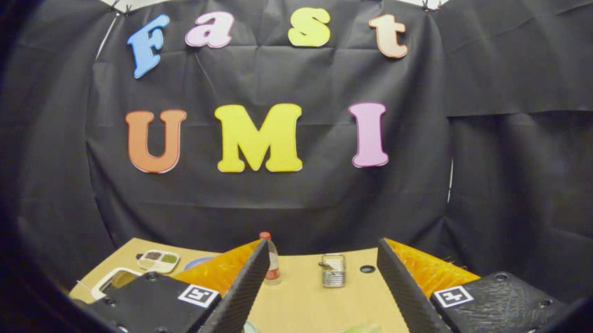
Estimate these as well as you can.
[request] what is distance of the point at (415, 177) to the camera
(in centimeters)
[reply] About 90.8 centimeters.
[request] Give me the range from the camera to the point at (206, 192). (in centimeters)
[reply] About 90.1 centimeters.
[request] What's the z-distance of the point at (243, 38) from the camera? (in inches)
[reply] About 31.8 inches.
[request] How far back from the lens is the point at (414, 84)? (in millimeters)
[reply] About 853 millimeters.
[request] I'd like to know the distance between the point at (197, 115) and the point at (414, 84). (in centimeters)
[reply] About 96.4 centimeters.
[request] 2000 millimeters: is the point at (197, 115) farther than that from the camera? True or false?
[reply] False.
